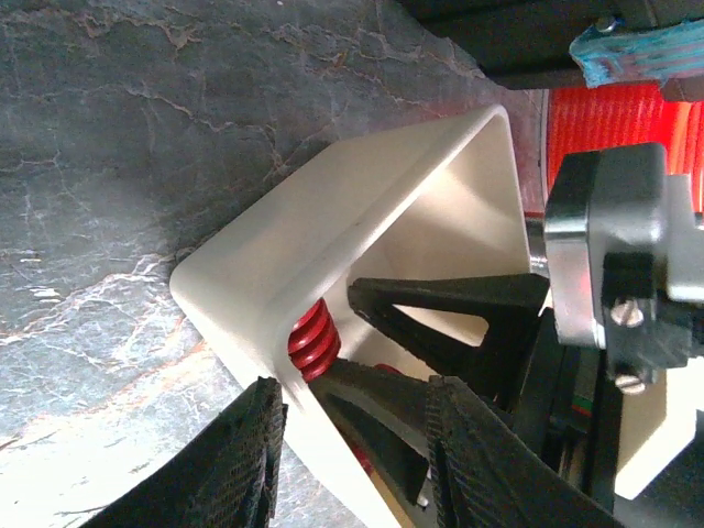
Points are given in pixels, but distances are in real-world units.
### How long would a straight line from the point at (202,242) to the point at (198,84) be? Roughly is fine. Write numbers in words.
five centimetres

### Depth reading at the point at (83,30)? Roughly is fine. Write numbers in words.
eleven centimetres

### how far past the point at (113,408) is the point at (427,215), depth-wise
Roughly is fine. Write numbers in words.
six centimetres

